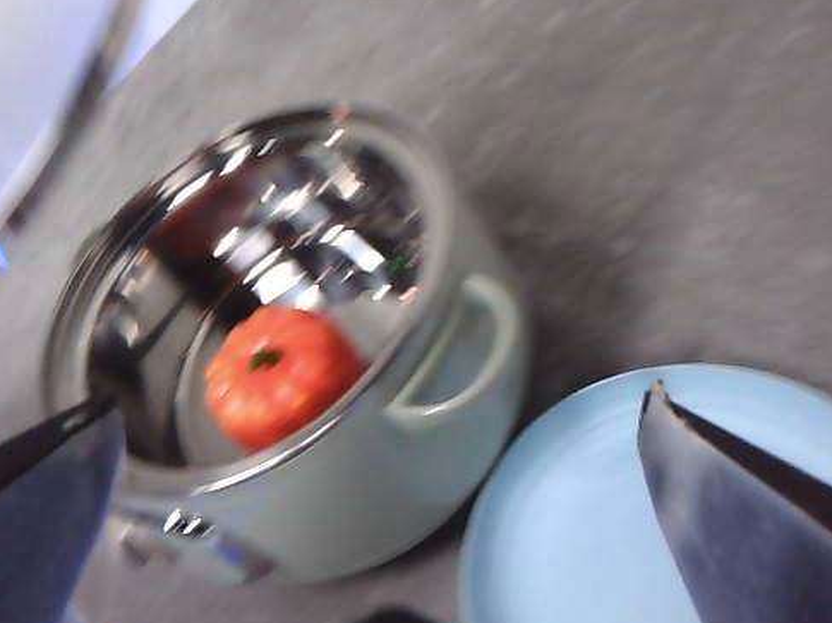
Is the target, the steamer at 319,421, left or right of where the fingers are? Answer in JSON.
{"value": "left"}

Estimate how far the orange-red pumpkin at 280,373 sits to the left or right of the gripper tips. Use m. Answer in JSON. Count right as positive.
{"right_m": -0.050}

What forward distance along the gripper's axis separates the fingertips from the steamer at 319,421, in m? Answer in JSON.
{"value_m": 0.154}

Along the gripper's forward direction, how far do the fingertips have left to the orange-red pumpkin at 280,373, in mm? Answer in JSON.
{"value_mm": 222}

